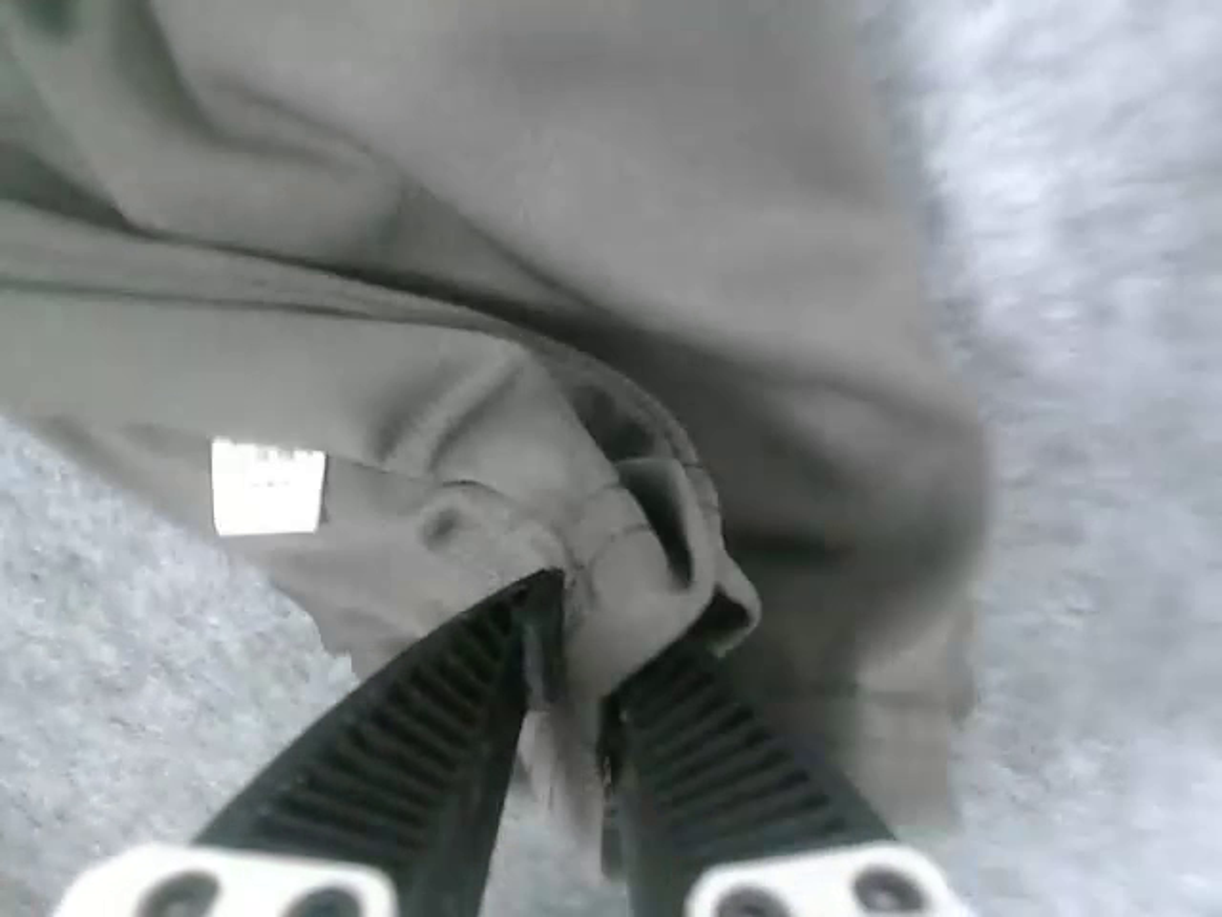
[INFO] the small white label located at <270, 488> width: 20 millimetres.
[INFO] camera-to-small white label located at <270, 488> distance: 154 millimetres.
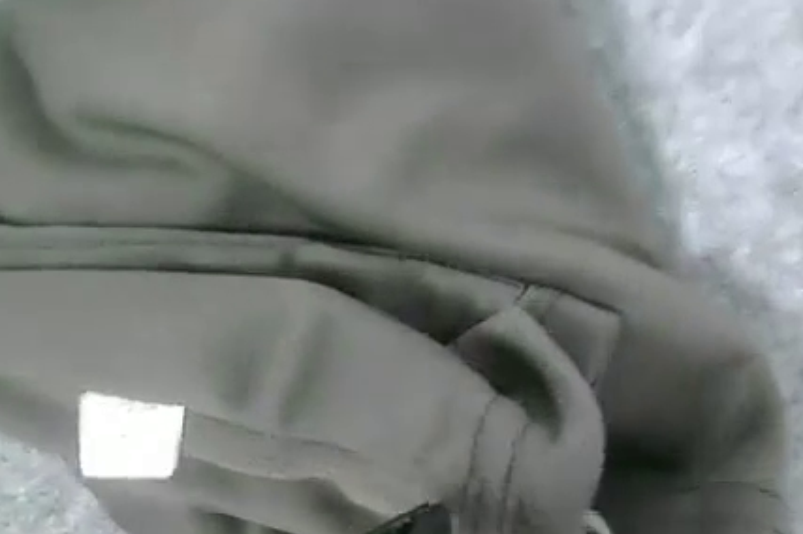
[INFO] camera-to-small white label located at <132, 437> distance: 156 millimetres.
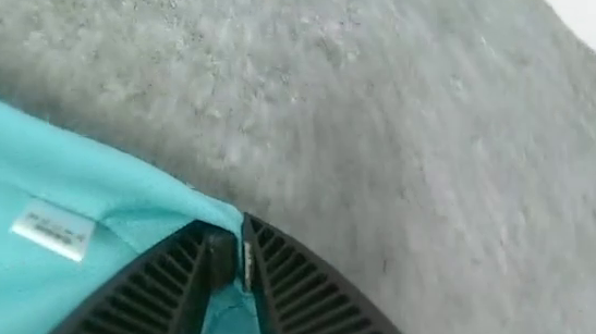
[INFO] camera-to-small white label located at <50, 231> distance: 120 millimetres.
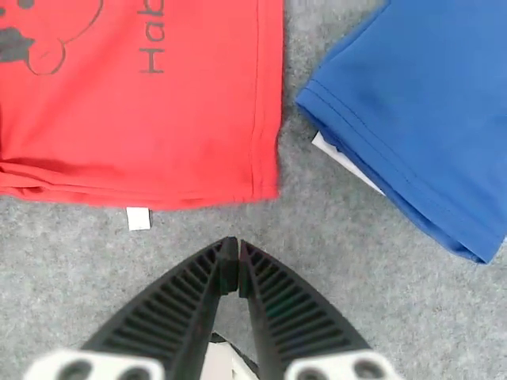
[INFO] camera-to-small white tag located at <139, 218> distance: 244 millimetres.
